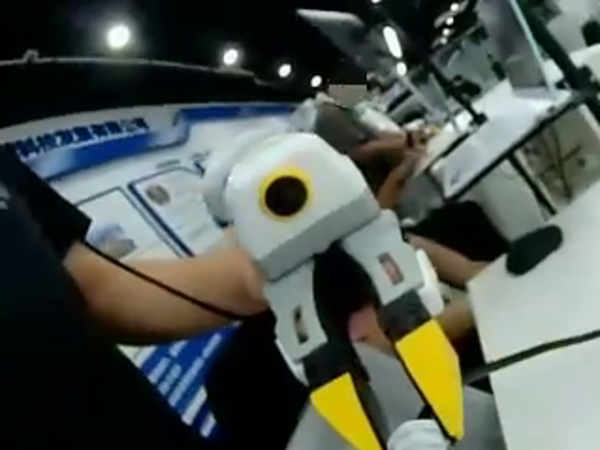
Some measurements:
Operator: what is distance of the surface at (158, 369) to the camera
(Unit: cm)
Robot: Approx. 142.6 cm
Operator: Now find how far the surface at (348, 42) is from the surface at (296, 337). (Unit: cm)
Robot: Approx. 130.4 cm
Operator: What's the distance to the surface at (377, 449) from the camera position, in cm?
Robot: Approx. 14.8 cm
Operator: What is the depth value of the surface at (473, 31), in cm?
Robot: Approx. 482.7 cm
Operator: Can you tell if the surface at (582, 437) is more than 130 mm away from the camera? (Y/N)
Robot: Y
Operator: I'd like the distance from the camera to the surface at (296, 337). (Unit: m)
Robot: Approx. 0.196 m
